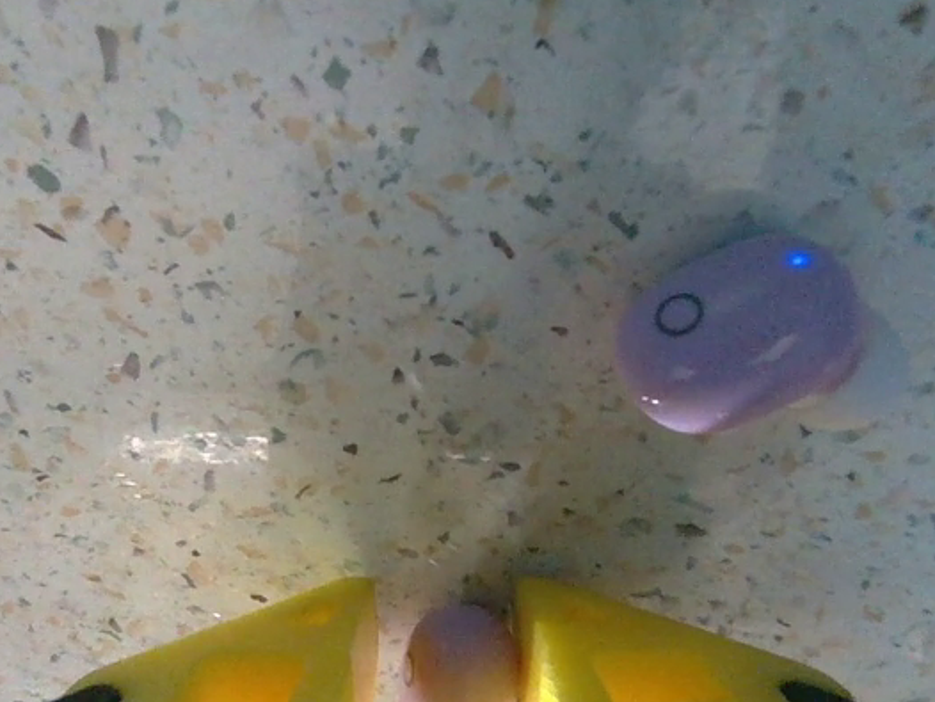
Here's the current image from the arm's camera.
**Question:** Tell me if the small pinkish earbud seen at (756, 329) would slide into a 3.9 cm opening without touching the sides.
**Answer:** yes

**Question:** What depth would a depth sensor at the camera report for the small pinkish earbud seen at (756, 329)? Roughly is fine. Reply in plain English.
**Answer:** Judging by eye, the small pinkish earbud seen at (756, 329) is 6 cm from the camera.

